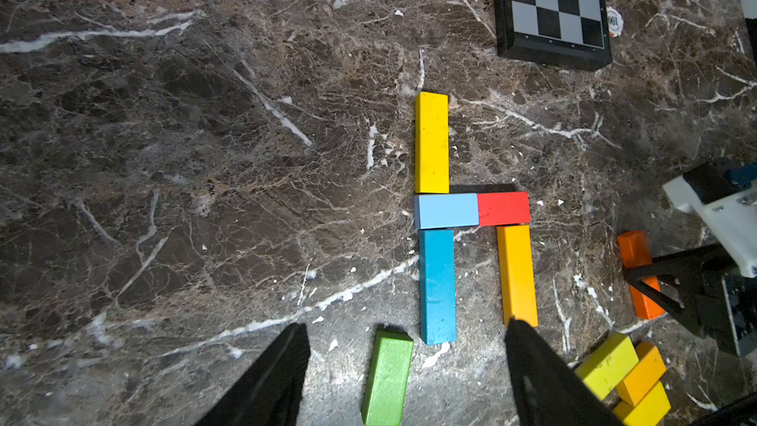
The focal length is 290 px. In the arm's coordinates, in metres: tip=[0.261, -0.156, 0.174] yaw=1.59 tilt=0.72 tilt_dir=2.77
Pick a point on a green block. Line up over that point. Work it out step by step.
Green block: at (382, 408)
Going straight down, the gripper lands at: (343, 269)
Offset right in the picture: about 0.033 m
Offset up in the picture: about -0.099 m
Picture right, in the arm's axes = (cos(yaw), sin(yaw)) = (cos(1.59), sin(1.59)) = (-0.019, 1.000)
Picture up, in the arm's axes = (-sin(yaw), cos(yaw)) = (-1.000, -0.019)
Move = offset right * picture right + offset up * picture up = 0.033 * (-0.019, 1.000) + (-0.099) * (-1.000, -0.019) = (0.098, 0.035) m
Target = tip + move = (0.261, -0.156) + (0.098, 0.035) = (0.359, -0.121) m
Distance to move = sqrt(0.098^2 + 0.035^2) = 0.104 m
Lined up to begin with (within 0.02 m)? 0.104 >= 0.02, so no
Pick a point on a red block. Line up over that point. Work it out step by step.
Red block: at (502, 207)
Going straight down, the gripper lands at: (343, 269)
Offset right in the picture: about 0.150 m
Offset up in the picture: about 0.051 m
Picture right, in the arm's axes = (cos(yaw), sin(yaw)) = (cos(1.59), sin(1.59)) = (-0.019, 1.000)
Picture up, in the arm's axes = (-sin(yaw), cos(yaw)) = (-1.000, -0.019)
Move = offset right * picture right + offset up * picture up = 0.150 * (-0.019, 1.000) + 0.051 * (-1.000, -0.019) = (-0.054, 0.149) m
Target = tip + move = (0.261, -0.156) + (-0.054, 0.149) = (0.207, -0.007) m
Distance to move = sqrt((-0.054)^2 + 0.149^2) = 0.158 m
Lined up to begin with (within 0.02 m)? 0.158 >= 0.02, so no
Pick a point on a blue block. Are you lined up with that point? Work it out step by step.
Blue block: at (436, 241)
Going straight down, the gripper lands at: (343, 269)
Offset right in the picture: about 0.080 m
Offset up in the picture: about 0.021 m
Picture right, in the arm's axes = (cos(yaw), sin(yaw)) = (cos(1.59), sin(1.59)) = (-0.019, 1.000)
Picture up, in the arm's axes = (-sin(yaw), cos(yaw)) = (-1.000, -0.019)
Move = offset right * picture right + offset up * picture up = 0.080 * (-0.019, 1.000) + 0.021 * (-1.000, -0.019) = (-0.023, 0.080) m
Target = tip + move = (0.261, -0.156) + (-0.023, 0.080) = (0.238, -0.076) m
Distance to move = sqrt((-0.023)^2 + 0.080^2) = 0.083 m
Lined up (within 0.02 m)? 0.083 >= 0.02, so no
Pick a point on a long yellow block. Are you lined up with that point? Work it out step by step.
Long yellow block: at (513, 236)
Going straight down, the gripper lands at: (343, 269)
Offset right in the picture: about 0.163 m
Offset up in the picture: about 0.025 m
Picture right, in the arm's axes = (cos(yaw), sin(yaw)) = (cos(1.59), sin(1.59)) = (-0.019, 1.000)
Picture up, in the arm's axes = (-sin(yaw), cos(yaw)) = (-1.000, -0.019)
Move = offset right * picture right + offset up * picture up = 0.163 * (-0.019, 1.000) + 0.025 * (-1.000, -0.019) = (-0.028, 0.163) m
Target = tip + move = (0.261, -0.156) + (-0.028, 0.163) = (0.233, 0.007) m
Distance to move = sqrt((-0.028)^2 + 0.163^2) = 0.165 m
Lined up (within 0.02 m)? 0.165 >= 0.02, so no
